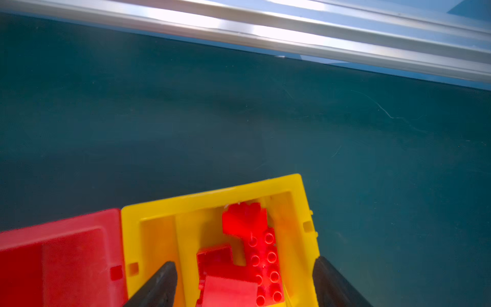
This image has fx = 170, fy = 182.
To be aimed dead at the yellow container at pixel (212, 196), I should move in my camera view up.
Compared with the fingertips, the yellow container at pixel (212, 196) sits off to the side by 0.8 inches to the left.
The distance from the camera to the yellow container at pixel (212, 196) comes out to 4.5 inches.
